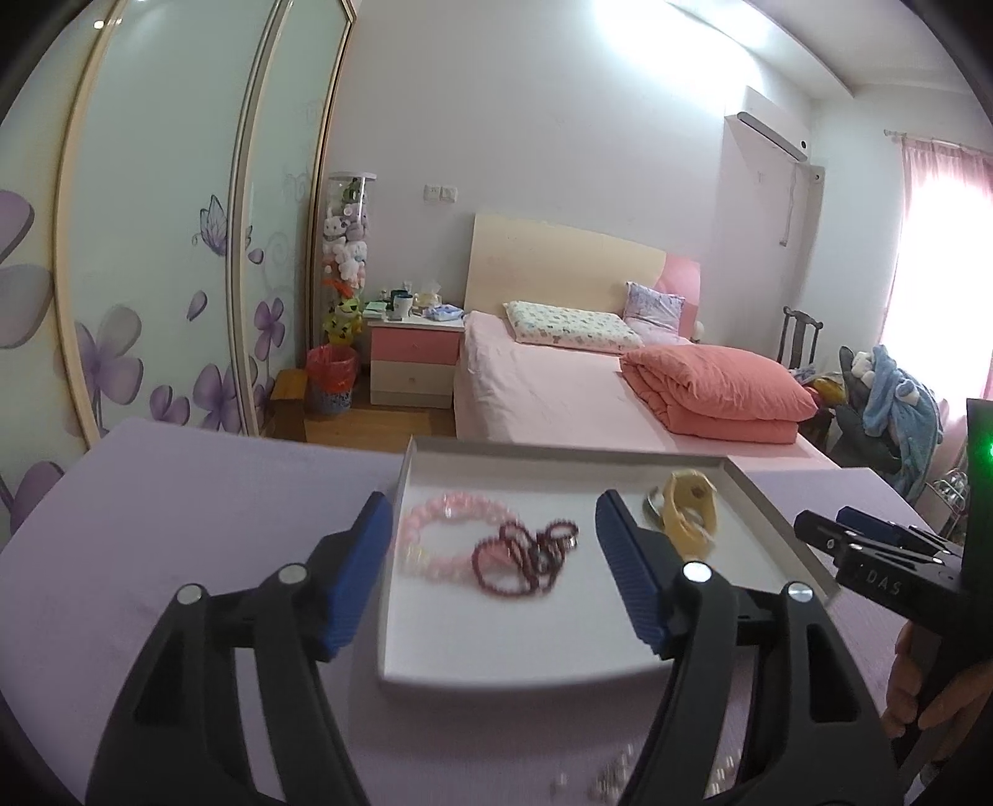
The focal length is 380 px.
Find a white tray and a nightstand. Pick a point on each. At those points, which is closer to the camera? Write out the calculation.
White tray: at (442, 633), depth ≈ 18.6 cm
Nightstand: at (415, 354), depth ≈ 184.0 cm
Compare the depths: 18.6 < 184.0
Closer to the camera: white tray
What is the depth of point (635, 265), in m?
2.069
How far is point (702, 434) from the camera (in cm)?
115.2
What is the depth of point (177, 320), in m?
0.790
